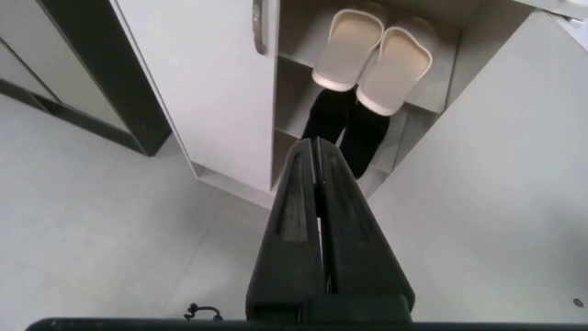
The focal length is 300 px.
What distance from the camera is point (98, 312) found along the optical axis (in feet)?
2.638

